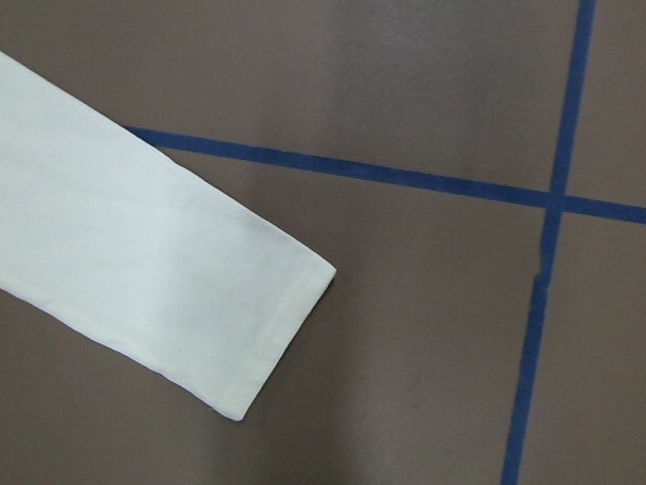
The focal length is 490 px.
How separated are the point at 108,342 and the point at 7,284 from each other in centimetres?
7.8

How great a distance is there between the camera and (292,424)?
0.312 meters

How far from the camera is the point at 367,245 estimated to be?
1.011 feet

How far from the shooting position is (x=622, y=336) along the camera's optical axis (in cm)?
29.5

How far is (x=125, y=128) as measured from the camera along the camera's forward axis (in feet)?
1.047

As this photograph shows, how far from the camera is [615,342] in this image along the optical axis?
0.295 m

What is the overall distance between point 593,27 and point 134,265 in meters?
0.324

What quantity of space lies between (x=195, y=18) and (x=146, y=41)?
35 millimetres

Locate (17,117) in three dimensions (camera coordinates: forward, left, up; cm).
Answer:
(32.4, 20.2, 8.3)

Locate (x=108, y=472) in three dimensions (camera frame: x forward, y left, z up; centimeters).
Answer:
(32.1, 14.0, -15.0)

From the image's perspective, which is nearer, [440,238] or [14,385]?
[440,238]

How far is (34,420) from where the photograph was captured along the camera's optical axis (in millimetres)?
325

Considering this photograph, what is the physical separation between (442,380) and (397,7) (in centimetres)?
23.5

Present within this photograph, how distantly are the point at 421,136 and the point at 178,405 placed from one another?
0.761 feet

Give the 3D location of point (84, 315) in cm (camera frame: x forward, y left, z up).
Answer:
(32.0, 15.6, -4.7)

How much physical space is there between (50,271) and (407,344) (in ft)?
0.776

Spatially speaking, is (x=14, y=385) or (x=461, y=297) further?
(x=14, y=385)

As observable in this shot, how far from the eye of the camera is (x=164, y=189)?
12.45 inches

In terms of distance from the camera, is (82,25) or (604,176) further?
(82,25)

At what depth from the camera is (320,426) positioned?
1.019 ft

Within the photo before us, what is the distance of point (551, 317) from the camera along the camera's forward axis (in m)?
0.298
